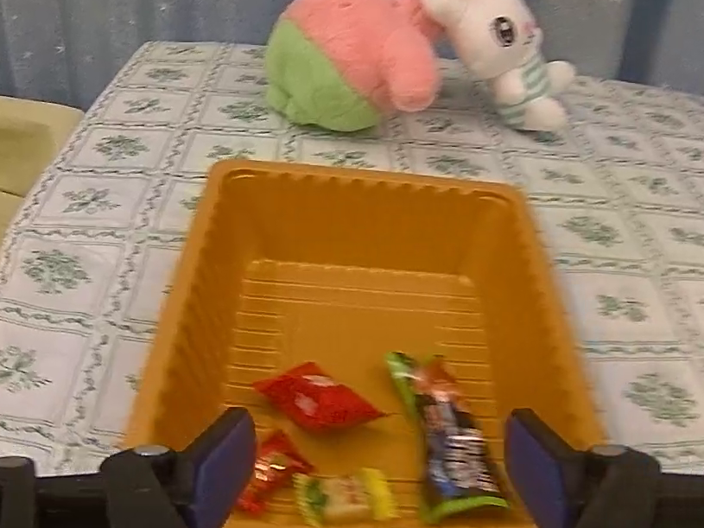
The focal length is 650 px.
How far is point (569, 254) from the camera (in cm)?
48.7
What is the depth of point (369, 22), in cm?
53.6
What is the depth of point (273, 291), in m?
0.420
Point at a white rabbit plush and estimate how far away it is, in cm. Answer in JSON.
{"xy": [493, 31], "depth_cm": 57.0}
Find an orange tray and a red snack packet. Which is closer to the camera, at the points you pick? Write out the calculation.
Orange tray: at (339, 269), depth: about 44.6 cm
Red snack packet: at (306, 394), depth: about 32.3 cm
Depths: 32.3 < 44.6
Closer: red snack packet
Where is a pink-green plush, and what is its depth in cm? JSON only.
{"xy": [349, 50], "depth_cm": 53.2}
